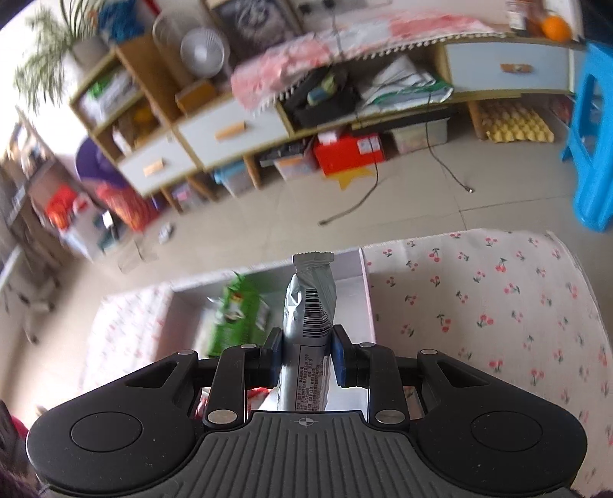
<question>Give me the range from the camera to the silver packet near x=308, y=318. Report lengths in centimetres. Digits only.</question>
<answer>11.5</answer>
<question>How far off is the green bag near x=240, y=318 from the silver packet near x=308, y=318 (centimetres)? Digits only.</question>
<answer>17.4</answer>
<question>In this picture, how far from the camera is the spot at x=441, y=35 (centimetres)? Digits only.</question>
<answer>53.0</answer>
<question>Which of these is closer to the viewer: the spot at x=433, y=224 or the green bag near x=240, y=318?</question>
<answer>green bag near x=240, y=318</answer>
